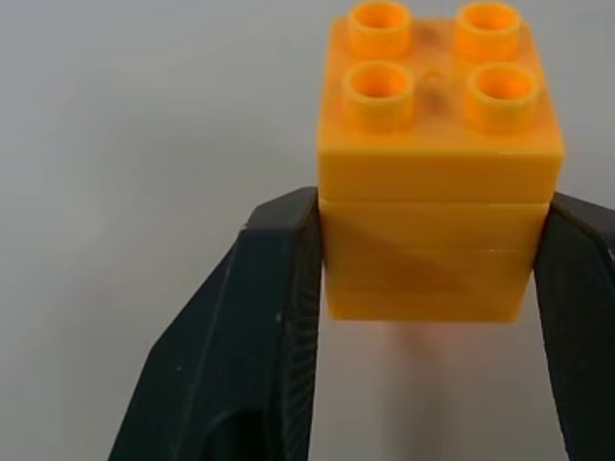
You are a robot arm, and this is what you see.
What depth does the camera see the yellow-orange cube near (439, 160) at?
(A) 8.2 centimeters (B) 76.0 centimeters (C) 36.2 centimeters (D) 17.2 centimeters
A

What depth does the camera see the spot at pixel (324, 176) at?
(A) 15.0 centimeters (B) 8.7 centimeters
B

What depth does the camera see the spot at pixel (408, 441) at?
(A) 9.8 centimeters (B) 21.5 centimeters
A

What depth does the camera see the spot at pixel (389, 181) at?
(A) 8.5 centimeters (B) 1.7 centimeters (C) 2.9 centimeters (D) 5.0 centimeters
A

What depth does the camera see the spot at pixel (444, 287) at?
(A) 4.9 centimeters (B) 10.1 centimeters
B

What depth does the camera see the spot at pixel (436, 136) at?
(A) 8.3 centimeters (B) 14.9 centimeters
A

